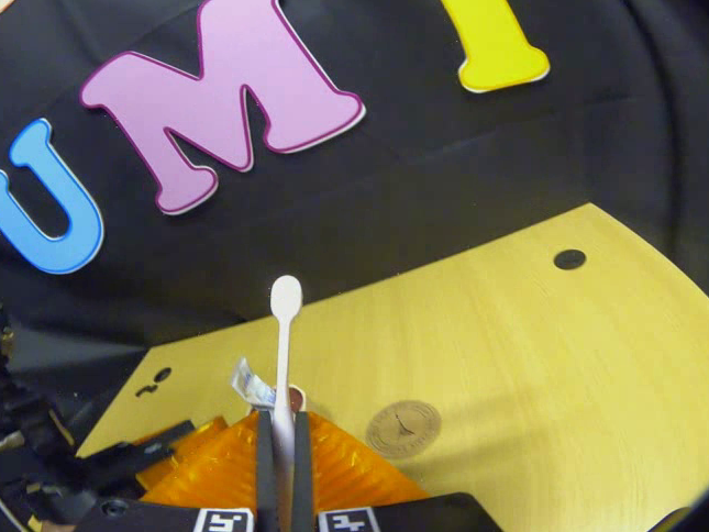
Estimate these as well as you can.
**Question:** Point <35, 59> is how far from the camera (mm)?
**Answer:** I'd estimate 289 mm.

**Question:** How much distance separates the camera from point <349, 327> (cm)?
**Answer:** I'd say 59.8 cm.

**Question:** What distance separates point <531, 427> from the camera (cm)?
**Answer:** The camera is 30.6 cm from point <531, 427>.

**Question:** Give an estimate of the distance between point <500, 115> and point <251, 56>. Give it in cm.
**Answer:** Somewhere around 38.2 cm.

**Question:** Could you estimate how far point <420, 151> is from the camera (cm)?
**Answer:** Close to 51.0 cm.

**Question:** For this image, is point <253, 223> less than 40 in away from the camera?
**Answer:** Yes.

